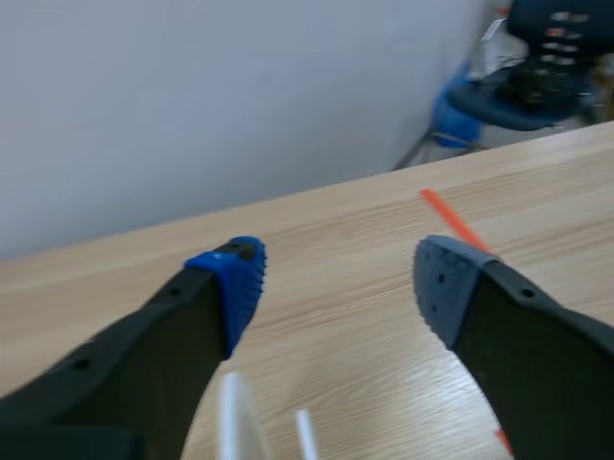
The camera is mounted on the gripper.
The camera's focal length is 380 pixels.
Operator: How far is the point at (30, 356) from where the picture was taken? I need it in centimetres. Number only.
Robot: 37
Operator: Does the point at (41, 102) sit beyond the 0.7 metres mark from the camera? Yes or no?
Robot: No
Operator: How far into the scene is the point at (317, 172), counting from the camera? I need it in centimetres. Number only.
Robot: 122
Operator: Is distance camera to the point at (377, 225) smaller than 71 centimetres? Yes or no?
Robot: Yes
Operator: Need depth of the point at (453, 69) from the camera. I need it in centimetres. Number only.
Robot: 184
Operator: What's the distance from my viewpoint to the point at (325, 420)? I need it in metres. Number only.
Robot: 0.31
